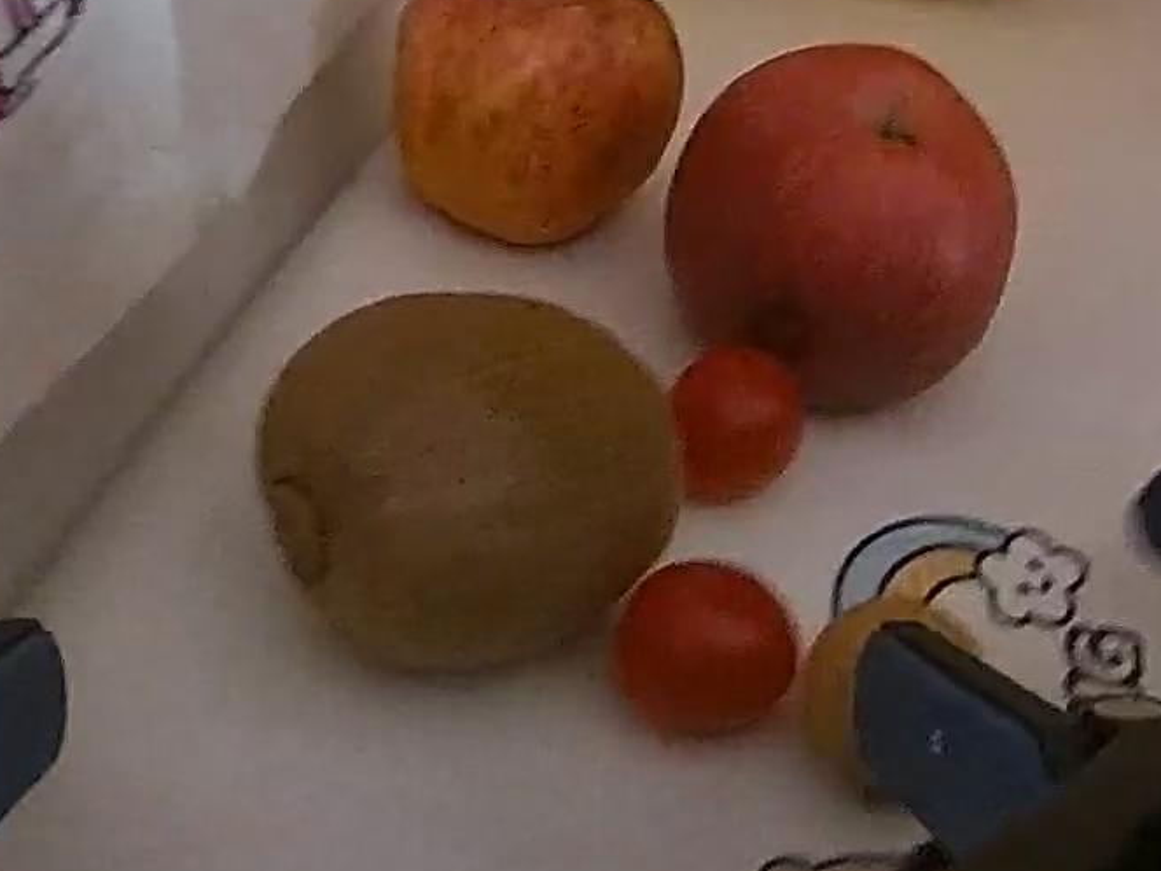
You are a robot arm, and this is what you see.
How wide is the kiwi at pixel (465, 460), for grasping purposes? The kiwi at pixel (465, 460): about 60 millimetres.
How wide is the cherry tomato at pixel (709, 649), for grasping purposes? The cherry tomato at pixel (709, 649): about 26 millimetres.
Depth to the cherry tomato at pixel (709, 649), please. Approximately 173 millimetres.
